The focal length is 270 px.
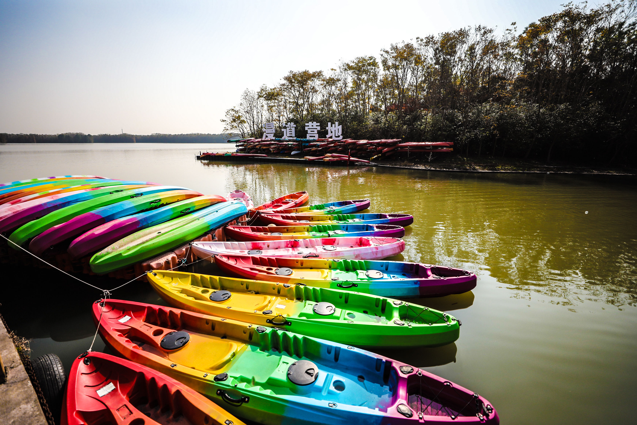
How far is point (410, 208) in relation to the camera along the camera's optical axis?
47.1 ft

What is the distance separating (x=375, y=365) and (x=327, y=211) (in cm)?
821

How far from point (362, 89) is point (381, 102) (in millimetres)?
4394

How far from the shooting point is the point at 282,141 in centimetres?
4681

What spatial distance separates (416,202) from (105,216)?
14.1 meters

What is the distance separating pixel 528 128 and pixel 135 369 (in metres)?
35.5

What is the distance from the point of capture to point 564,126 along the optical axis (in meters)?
26.5

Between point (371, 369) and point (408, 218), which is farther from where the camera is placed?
point (408, 218)

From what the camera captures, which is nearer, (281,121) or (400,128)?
(400,128)

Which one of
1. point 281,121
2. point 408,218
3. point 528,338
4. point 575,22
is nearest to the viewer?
point 528,338

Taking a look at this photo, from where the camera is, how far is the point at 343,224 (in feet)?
32.6

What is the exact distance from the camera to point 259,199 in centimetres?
1723

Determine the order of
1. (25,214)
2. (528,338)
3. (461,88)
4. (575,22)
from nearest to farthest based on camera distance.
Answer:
(528,338), (25,214), (575,22), (461,88)

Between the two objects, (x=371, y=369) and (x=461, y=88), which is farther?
(x=461, y=88)

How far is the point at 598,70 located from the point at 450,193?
86.7 feet

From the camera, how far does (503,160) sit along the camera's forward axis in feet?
96.5

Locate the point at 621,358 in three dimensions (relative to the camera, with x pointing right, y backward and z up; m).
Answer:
(5.29, -4.78, -2.55)

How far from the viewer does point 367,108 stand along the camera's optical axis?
1916 inches

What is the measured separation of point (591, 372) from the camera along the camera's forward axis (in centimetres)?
448

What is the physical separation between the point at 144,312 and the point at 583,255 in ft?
40.6

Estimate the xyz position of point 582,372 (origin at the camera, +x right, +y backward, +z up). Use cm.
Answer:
(434, -450, -262)

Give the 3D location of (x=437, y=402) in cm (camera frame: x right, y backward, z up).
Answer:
(149, -344, -238)

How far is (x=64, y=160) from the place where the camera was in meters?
38.6
